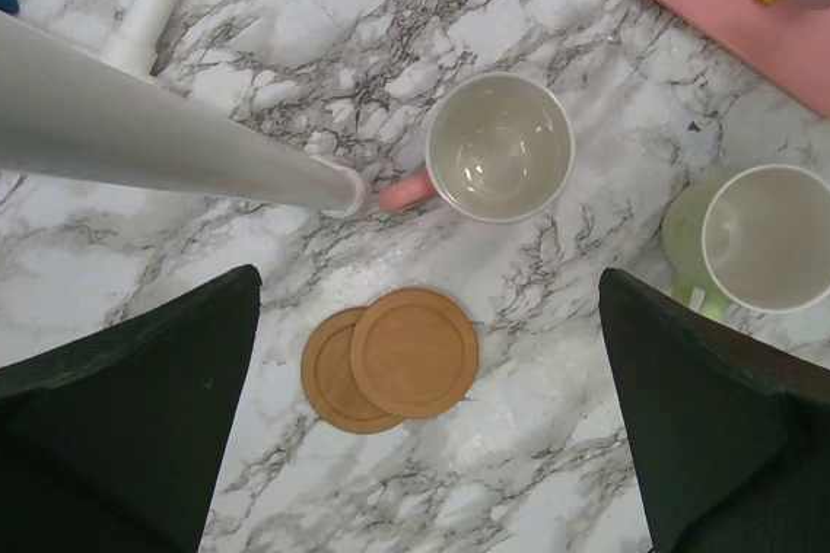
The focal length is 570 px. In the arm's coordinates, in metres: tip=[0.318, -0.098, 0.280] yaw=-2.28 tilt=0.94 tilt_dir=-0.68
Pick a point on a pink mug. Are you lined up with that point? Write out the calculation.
Pink mug: pixel (499, 136)
Spot straight below the gripper: (460, 261)
Offset right in the picture ≈ 0.028 m
Offset up in the picture ≈ 0.087 m
Picture right, in the arm's axes = (cos(yaw), sin(yaw)) = (cos(-2.28), sin(-2.28)) = (-0.651, -0.759)
Picture up, in the arm's axes = (-sin(yaw), cos(yaw)) = (0.759, -0.651)
Move = offset right * picture right + offset up * picture up = 0.028 * (-0.651, -0.759) + 0.087 * (0.759, -0.651) = (0.048, -0.078) m
New position = tip + move = (0.318, -0.098) + (0.048, -0.078) = (0.366, -0.176) m
Length of the move = sqrt(0.048^2 + (-0.078)^2) = 0.092 m
Lined up (within 0.02 m)? 0.092 >= 0.02, so no
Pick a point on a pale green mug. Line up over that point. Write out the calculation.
Pale green mug: pixel (759, 238)
Spot straight below the gripper: (460, 261)
Offset right in the picture ≈ 0.200 m
Offset up in the picture ≈ 0.016 m
Picture right, in the arm's axes = (cos(yaw), sin(yaw)) = (cos(-2.28), sin(-2.28)) = (-0.651, -0.759)
Picture up, in the arm's axes = (-sin(yaw), cos(yaw)) = (0.759, -0.651)
Move = offset right * picture right + offset up * picture up = 0.200 * (-0.651, -0.759) + 0.016 * (0.759, -0.651) = (-0.118, -0.162) m
New position = tip + move = (0.318, -0.098) + (-0.118, -0.162) = (0.200, -0.260) m
Length of the move = sqrt((-0.118)^2 + (-0.162)^2) = 0.200 m
Lined up before moving (within 0.02 m)? 0.200 >= 0.02, so no
